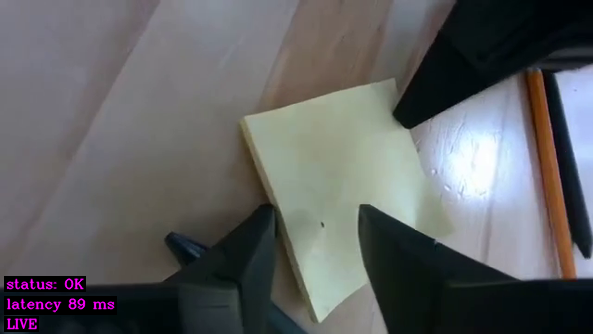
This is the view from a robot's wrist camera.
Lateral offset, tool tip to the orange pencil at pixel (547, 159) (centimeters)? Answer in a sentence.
The lateral shift required before the jaws line up with the orange pencil at pixel (547, 159) is 14.7 cm to the right.

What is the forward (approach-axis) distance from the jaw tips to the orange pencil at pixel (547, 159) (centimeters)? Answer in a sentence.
The gripper's remaining advance to be level with the orange pencil at pixel (547, 159) is 8.4 cm.

